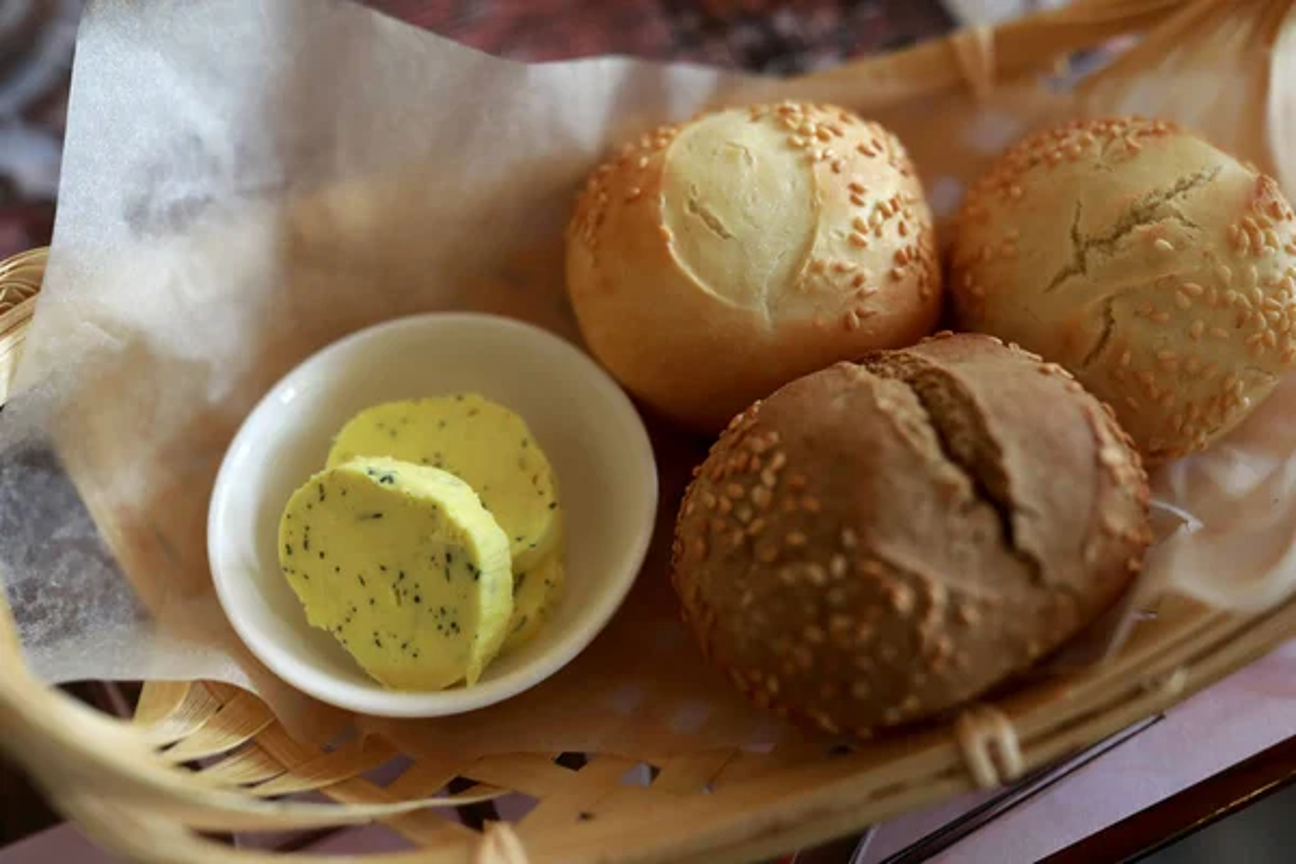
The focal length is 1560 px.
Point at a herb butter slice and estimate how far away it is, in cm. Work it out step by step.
Position in the image: (400, 571)
Edges: (309, 480), (491, 659)
Apparent size = √((491 − 309)² + (659 − 480)²) = 255 px
True size ≈ 4.4 cm
Depth = focal length × true size / apparent size = 1560 × 4.4 / 255 = 26.9 cm
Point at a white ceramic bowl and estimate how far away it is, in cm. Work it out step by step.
Position in the image: (420, 370)
Edges: (212, 560), (644, 430)
Apparent size = √((644 − 212)² + (560 − 430)²) = 451 px
True size ≈ 8.8 cm
Depth = focal length × true size / apparent size = 1560 × 8.8 / 451 = 30.4 cm
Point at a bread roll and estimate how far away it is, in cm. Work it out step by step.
Position in the image: (908, 530)
Edges: (687, 612), (1132, 452)
Apparent size = √((1132 − 687)² + (612 − 452)²) = 473 px
True size ≈ 7.3 cm
Depth = focal length × true size / apparent size = 1560 × 7.3 / 473 = 24.1 cm
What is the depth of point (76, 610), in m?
0.273
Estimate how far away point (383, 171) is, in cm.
31.4
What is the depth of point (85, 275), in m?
0.282
